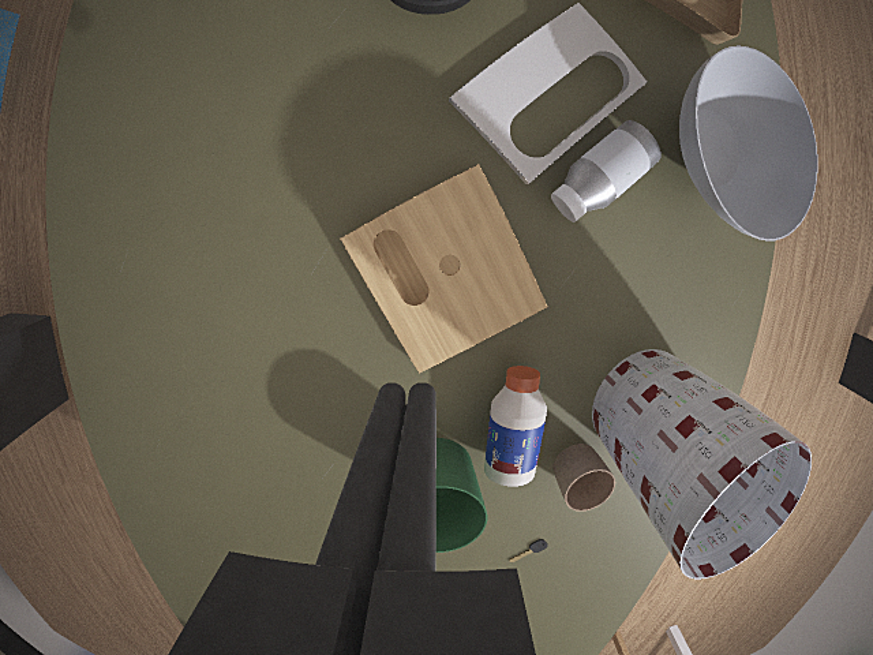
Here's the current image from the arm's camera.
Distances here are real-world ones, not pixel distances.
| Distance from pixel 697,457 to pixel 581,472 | 0.148 metres |
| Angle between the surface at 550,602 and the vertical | 90 deg |
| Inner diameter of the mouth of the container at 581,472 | 0.053 metres |
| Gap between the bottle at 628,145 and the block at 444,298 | 0.043 metres |
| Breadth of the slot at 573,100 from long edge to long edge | 0.043 metres |
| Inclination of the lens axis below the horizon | 72 deg |
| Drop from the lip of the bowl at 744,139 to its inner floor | 0.078 metres |
